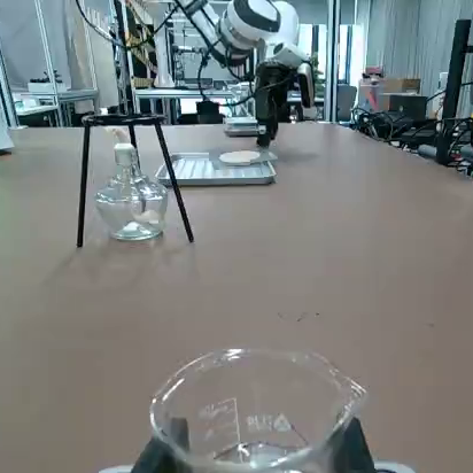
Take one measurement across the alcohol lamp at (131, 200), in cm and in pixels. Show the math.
Actual span ≈ 10.1 cm
Endpoints: (131, 144), (131, 240)
Apparent span = 240 - 144 = 96 px
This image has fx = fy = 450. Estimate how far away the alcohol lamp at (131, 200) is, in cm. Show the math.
Depth = focal length * actual span / apparent span = 450 * 10.1 / 96 = 47.3 cm
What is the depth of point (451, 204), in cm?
62.4
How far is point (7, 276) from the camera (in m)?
0.39
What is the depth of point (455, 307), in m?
0.35
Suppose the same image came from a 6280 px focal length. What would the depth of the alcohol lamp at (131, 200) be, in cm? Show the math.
Depth = focal length * actual span / apparent span = 6280 * 10.1 / 96 = 660.7 cm
